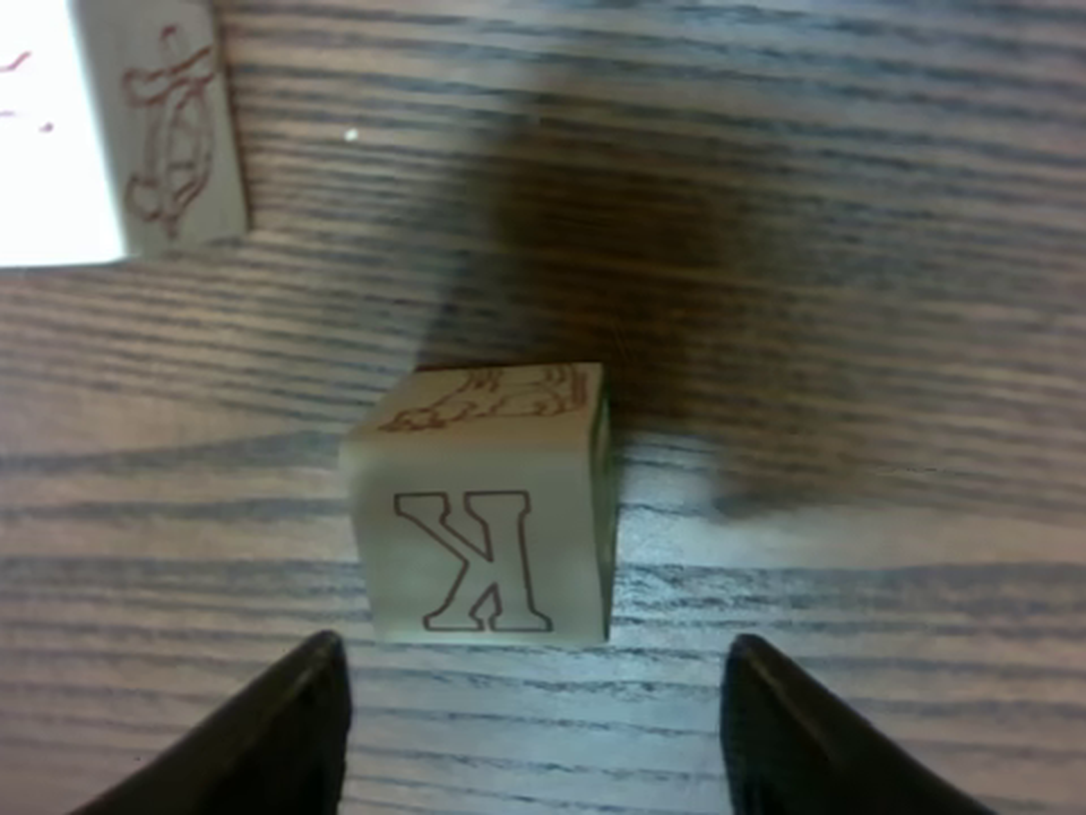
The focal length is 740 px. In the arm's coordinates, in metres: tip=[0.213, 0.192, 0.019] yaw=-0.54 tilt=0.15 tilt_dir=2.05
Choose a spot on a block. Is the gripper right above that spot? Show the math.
Block: at (44, 105)
Going straight down, the gripper lands at: (553, 559)
Offset right in the image ≈ -0.053 m
Offset up in the image ≈ 0.069 m
Image right, in the arm's axes = (cos(yaw), sin(yaw)) = (cos(-0.54), sin(-0.54)) = (0.858, -0.514)
Image up, in the arm's axes = (-sin(yaw), cos(yaw)) = (0.514, 0.858)
Move = offset right × image right + offset up × image up = -0.053 × (0.858, -0.514) + 0.069 × (0.514, 0.858) = (-0.010, 0.086) m
Goal = tip + move = (0.213, 0.192) + (-0.010, 0.086) = (0.203, 0.278) m
Distance to move = √((-0.010)² + 0.086²) = 0.087 m
Lined up (within 0.02 m)? 0.087 ≥ 0.02, so no
